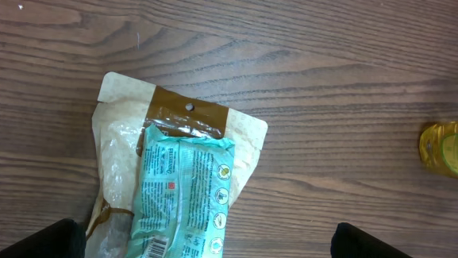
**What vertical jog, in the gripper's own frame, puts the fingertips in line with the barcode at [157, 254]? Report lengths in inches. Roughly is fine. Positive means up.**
-4

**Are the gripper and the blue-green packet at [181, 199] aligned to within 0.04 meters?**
No

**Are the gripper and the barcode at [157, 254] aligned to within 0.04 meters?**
No

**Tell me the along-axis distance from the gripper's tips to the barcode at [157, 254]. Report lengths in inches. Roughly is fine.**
3

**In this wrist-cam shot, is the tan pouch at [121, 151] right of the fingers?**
No

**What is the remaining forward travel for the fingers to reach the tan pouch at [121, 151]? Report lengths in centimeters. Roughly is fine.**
11

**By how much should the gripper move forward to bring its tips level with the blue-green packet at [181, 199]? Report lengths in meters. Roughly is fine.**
0.09

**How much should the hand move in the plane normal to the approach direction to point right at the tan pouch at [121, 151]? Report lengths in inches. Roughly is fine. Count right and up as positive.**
-3, -1

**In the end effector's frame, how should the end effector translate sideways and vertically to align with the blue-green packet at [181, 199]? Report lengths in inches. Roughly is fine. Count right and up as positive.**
-1, -2

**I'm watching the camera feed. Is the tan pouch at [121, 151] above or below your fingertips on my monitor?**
Above

